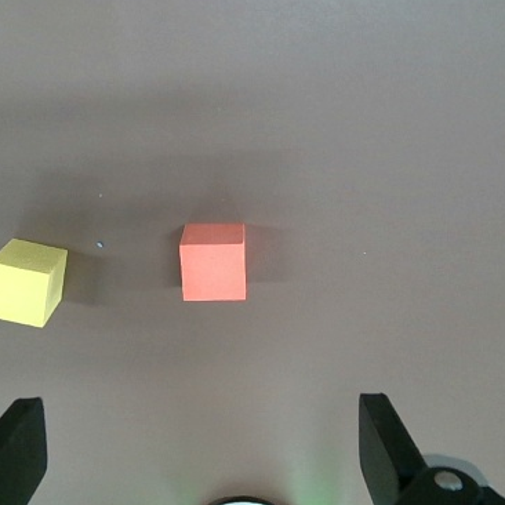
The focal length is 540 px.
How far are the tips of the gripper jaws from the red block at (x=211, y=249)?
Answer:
Close to 34.8 cm.
